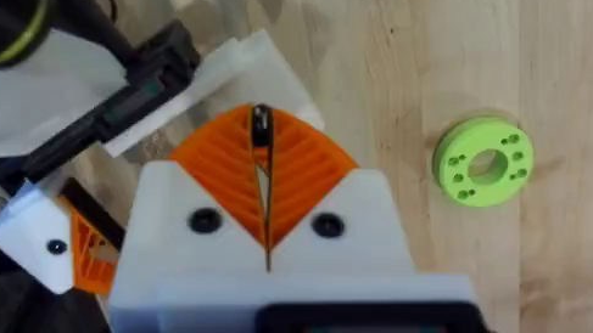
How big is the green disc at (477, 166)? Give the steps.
Actual span ≈ 8.5 cm
Opposite edges: (449, 195), (516, 128)
Apparent span = sqrt((516 - 449)^2 + (195 - 128)^2) = 95 px
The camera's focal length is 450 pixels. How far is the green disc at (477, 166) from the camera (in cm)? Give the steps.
Depth = focal length * actual span / apparent span = 450 * 8.5 / 95 = 40.3 cm
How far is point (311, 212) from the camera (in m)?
0.145
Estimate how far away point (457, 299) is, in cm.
10.0
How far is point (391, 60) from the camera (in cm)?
39.2
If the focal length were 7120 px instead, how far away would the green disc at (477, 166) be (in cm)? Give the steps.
Depth = focal length * actual span / apparent span = 7120 * 8.5 / 95 = 637.1 cm
